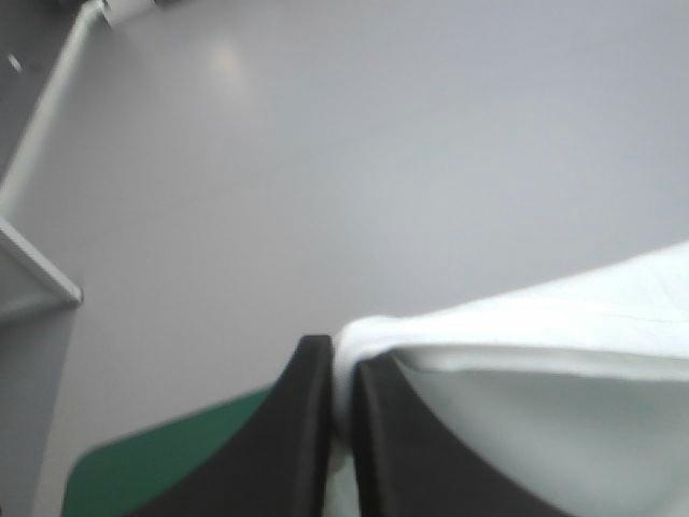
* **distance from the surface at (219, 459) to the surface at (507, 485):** 4 cm
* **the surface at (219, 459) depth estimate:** 7 cm
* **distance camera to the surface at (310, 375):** 10 cm
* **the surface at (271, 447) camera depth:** 7 cm
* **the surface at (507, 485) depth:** 6 cm
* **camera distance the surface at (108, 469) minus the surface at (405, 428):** 49 cm
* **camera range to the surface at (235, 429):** 55 cm
